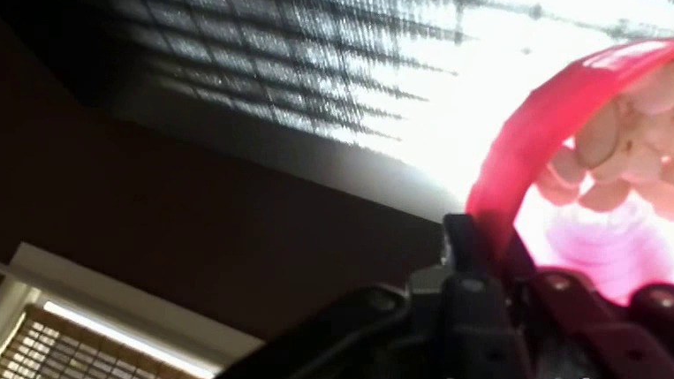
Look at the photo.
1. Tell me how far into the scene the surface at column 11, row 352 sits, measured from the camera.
1.361 metres
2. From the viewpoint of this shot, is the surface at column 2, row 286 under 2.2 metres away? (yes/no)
yes
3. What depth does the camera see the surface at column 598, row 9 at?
0.392 metres
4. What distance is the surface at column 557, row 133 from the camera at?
0.143 metres
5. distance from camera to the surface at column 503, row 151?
0.159 metres
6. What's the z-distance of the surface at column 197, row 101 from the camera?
0.815 metres
